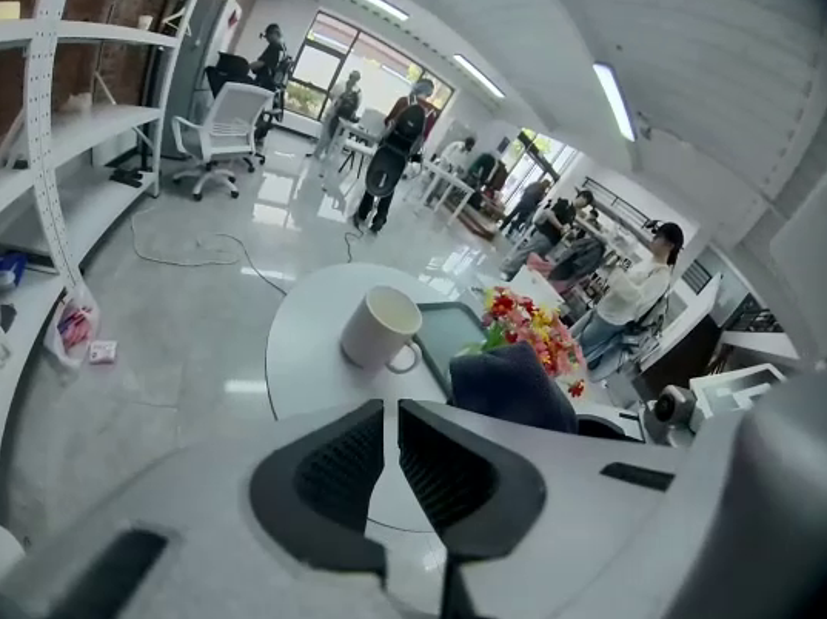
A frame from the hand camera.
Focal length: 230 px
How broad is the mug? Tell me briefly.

That'd be about 9.6 cm.

